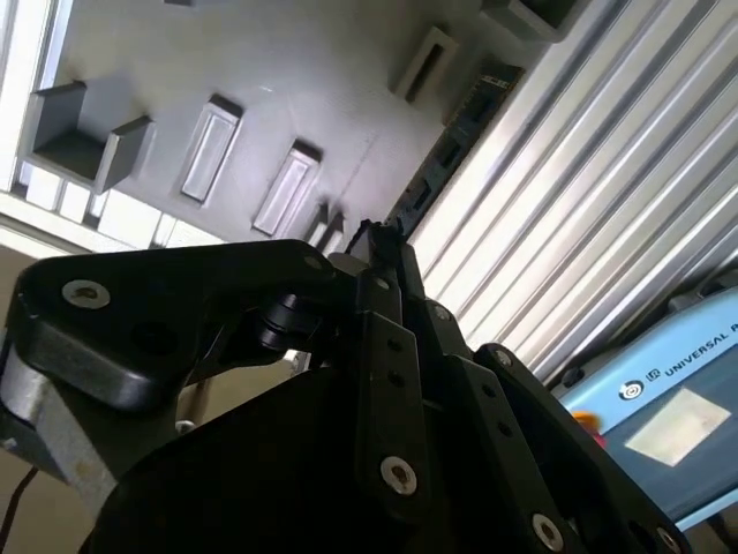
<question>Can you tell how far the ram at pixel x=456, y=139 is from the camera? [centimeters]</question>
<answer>It's 14.4 cm away.</answer>
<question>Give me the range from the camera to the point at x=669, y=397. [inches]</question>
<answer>I'd estimate 12.9 in.</answer>
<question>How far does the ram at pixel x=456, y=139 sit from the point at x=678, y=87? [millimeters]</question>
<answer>About 193 mm, straight-line.</answer>
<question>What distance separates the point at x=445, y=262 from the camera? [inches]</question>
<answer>11.8 in, roughly.</answer>
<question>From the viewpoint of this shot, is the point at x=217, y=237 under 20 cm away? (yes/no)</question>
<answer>no</answer>
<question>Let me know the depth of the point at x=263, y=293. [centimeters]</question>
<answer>About 9.3 cm.</answer>
